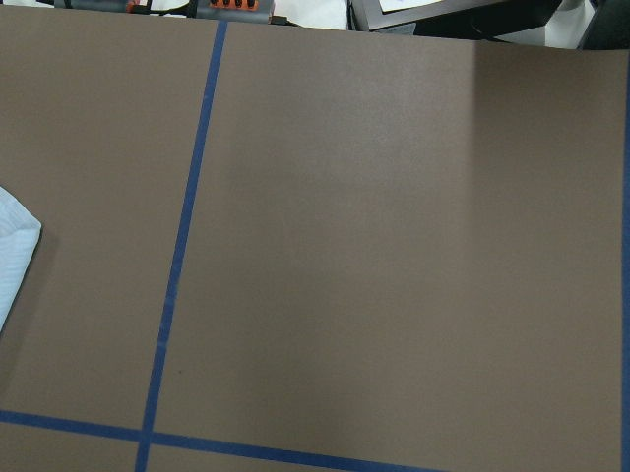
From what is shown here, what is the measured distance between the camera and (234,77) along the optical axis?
0.449 metres

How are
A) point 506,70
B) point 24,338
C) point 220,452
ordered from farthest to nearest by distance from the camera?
point 506,70
point 24,338
point 220,452

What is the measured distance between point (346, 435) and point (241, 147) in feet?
0.902

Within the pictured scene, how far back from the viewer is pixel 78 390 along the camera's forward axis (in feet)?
1.310

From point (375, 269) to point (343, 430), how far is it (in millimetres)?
139

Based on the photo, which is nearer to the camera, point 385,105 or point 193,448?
point 193,448

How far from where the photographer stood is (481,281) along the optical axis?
1.320ft

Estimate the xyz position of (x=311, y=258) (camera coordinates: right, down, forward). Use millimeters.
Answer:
(-4, 21, 413)

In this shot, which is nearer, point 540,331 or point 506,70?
point 540,331

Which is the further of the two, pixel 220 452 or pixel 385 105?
pixel 385 105

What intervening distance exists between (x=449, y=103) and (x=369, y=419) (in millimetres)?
297

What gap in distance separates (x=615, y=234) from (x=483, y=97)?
0.562ft

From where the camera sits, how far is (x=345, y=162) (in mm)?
428

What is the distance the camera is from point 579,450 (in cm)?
37.3

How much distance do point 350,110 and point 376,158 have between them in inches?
2.14

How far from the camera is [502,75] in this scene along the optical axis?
43.7 centimetres

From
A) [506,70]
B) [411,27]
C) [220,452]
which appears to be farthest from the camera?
[411,27]

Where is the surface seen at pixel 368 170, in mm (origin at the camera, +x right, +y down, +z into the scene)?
(49, -60, 425)

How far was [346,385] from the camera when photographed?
39.1 cm

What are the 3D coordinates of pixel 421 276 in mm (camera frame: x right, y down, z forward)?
(94, 38, 405)

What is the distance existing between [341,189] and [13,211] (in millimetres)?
312

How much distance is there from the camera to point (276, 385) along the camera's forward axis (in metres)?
0.393

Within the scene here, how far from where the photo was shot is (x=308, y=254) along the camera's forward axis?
413 mm
